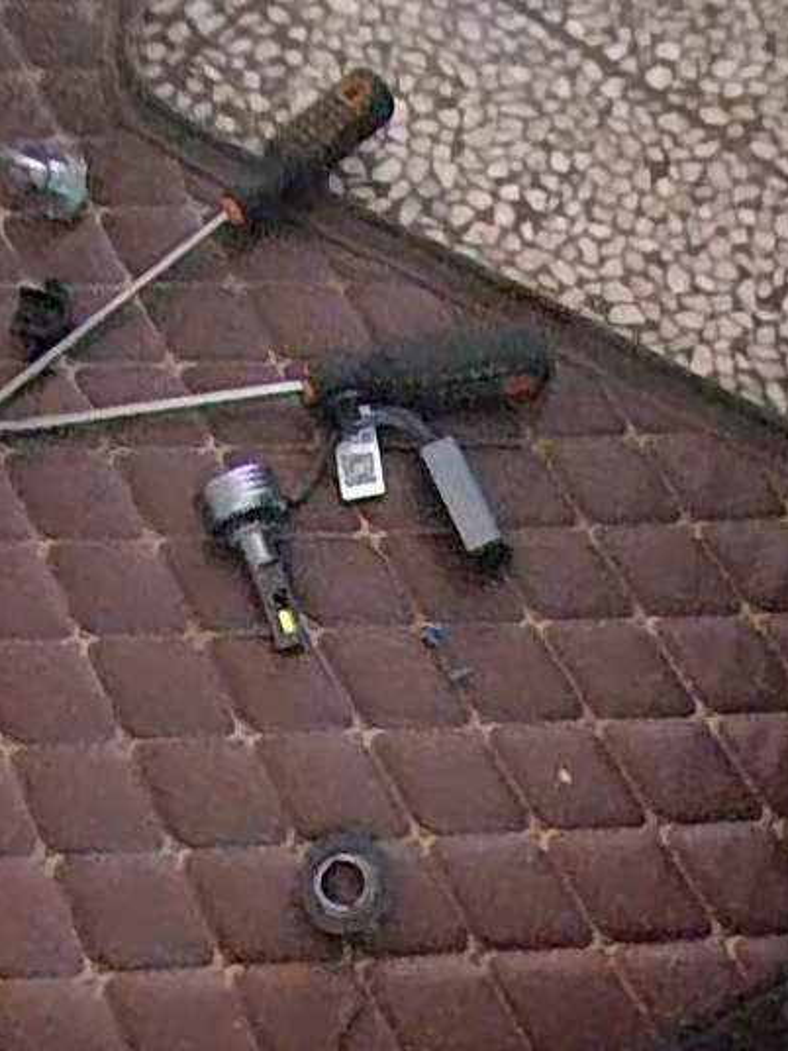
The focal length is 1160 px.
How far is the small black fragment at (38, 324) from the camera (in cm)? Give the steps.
Opposite edges: (31, 283), (31, 361)
Real size ~ 3.4 cm
Size in pixels = 361 - 283 = 78 px
Distance from the camera = focal length * real size / size in pixels = 1160 * 3.4 / 78 = 50.6 cm
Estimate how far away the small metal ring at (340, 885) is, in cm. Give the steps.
Opposite edges: (346, 831), (346, 939)
Real size ~ 3.9 cm
Size in pixels = 939 - 831 = 108 px
Distance from the camera = focal length * real size / size in pixels = 1160 * 3.9 / 108 = 41.9 cm
